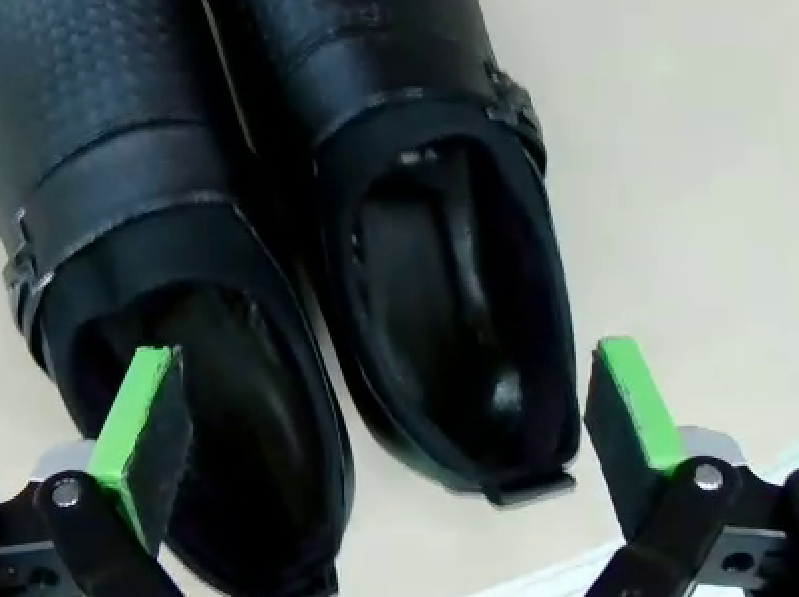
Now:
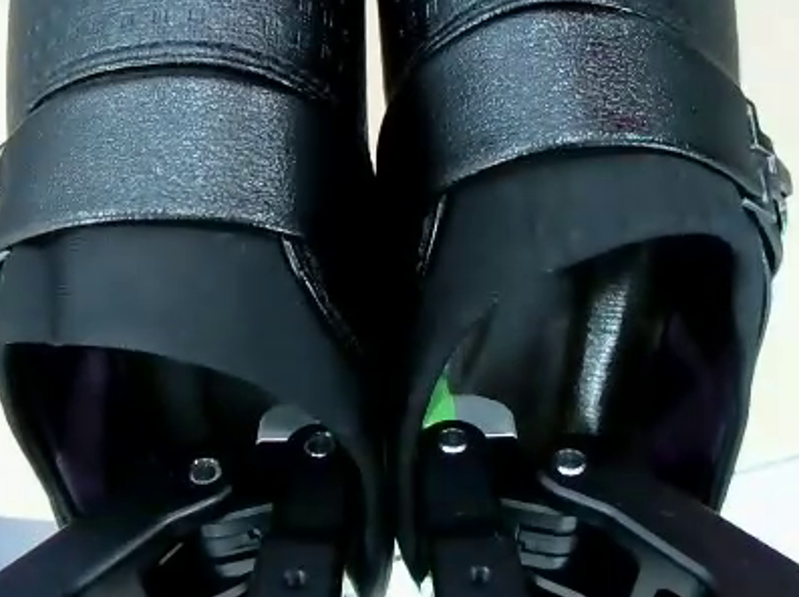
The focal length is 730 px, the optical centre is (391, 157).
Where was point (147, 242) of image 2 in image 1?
moved
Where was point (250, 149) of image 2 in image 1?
moved
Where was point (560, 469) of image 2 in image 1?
on the gripper
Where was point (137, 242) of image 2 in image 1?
moved
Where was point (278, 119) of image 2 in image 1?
moved
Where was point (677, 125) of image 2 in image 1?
moved
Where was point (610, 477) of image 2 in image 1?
on the gripper
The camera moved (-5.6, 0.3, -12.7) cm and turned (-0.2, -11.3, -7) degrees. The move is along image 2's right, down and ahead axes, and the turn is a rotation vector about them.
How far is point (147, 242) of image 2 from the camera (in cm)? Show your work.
In image 1: it moved, so can't triangulate
Depth ≈ 9.3 cm
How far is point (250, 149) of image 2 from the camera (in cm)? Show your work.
In image 1: it moved, so can't triangulate
Depth ≈ 10.3 cm
